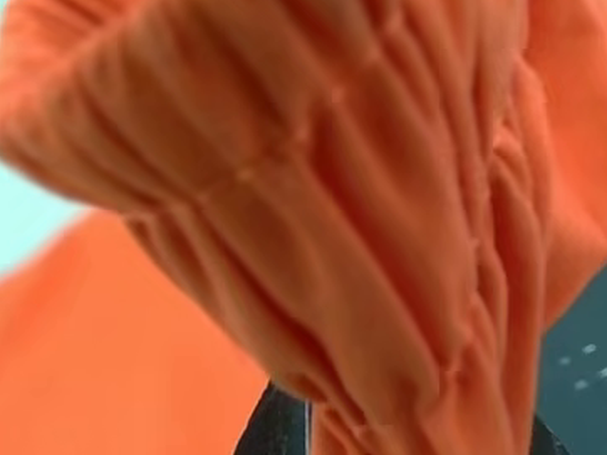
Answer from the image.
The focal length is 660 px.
### Judge whether the surface at 436,392 lies more than 12 centimetres away from the camera.
no

### Please report the distance between the lens and the surface at 116,435. [centimetres]
The depth is 26.1 centimetres.

### Say the depth of the surface at 272,400. [centimetres]
Roughly 8.2 centimetres.

### Depth of the surface at 186,113 from the viewer, in centimetres?
Depth: 7.0 centimetres.

### What's the z-distance of the surface at 5,133 from the camera, in centimetres?
The depth is 7.6 centimetres.

